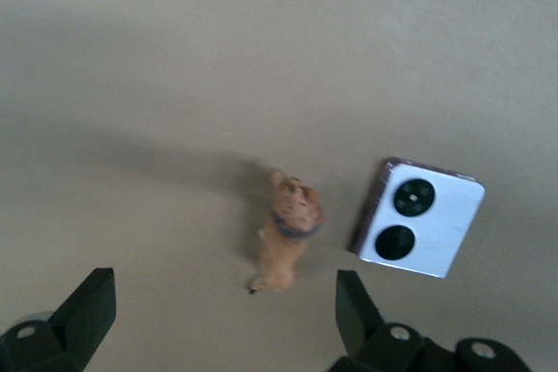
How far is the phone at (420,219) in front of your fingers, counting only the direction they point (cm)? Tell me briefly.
12.0 cm from the fingertips.

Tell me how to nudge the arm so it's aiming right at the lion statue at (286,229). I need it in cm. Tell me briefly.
Adjust 3.2 cm to the right and 0.9 cm up.

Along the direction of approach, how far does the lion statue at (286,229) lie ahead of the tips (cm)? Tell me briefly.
I'd say 6.6 cm.

